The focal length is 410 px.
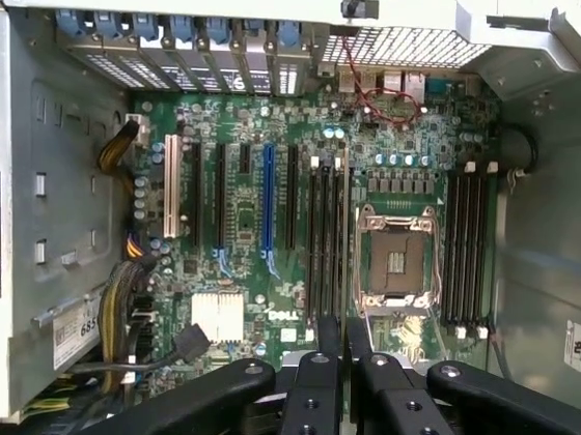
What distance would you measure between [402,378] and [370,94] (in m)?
0.292

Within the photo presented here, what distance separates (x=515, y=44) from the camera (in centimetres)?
22.2

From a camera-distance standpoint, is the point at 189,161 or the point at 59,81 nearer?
the point at 59,81

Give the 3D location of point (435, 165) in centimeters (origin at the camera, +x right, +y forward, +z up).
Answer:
(13.1, 36.2, 4.7)

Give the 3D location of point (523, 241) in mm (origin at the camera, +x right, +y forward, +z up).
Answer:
(195, 332, -20)

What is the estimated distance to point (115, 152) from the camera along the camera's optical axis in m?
0.290

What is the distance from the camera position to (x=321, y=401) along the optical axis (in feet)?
0.281

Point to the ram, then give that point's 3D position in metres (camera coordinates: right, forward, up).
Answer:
(346, 231), at (0.050, 0.362, -0.012)

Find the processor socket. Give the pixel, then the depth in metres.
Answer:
[395,260], 0.367 metres

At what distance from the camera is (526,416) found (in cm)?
8.1

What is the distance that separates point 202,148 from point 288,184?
0.263 ft

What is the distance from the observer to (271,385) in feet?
0.323

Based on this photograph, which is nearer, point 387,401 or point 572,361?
point 387,401

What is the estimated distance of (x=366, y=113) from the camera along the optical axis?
35.3 centimetres

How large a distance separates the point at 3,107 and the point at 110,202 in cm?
13.3

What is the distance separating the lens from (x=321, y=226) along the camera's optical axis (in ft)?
1.184

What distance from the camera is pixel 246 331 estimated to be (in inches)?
14.51

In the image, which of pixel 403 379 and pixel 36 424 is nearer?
pixel 403 379

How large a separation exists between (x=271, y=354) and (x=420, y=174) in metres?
0.211
